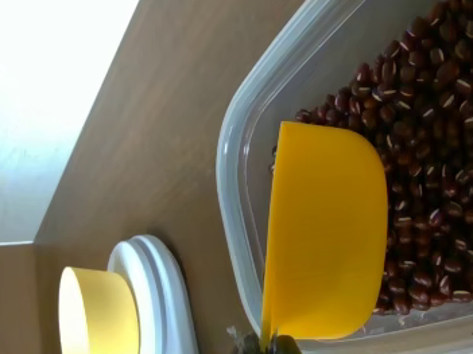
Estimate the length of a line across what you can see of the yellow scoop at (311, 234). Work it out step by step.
Physical size ~ 3.1 cm
Edges: (269, 232), (386, 240)
Size in the image = sqrt((386 - 269)**2 + (240 - 232)**2) = 117 px
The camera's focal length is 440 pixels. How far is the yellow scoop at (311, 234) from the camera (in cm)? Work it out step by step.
Distance from the camera = focal length * physical size / size in the image = 440 * 3.1 / 117 = 11.7 cm
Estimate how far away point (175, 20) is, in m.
0.411
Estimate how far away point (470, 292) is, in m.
0.146
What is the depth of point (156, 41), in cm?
44.8
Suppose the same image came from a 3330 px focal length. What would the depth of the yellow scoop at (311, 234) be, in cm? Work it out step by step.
Distance from the camera = focal length * physical size / size in the image = 3330 * 3.1 / 117 = 88.2 cm
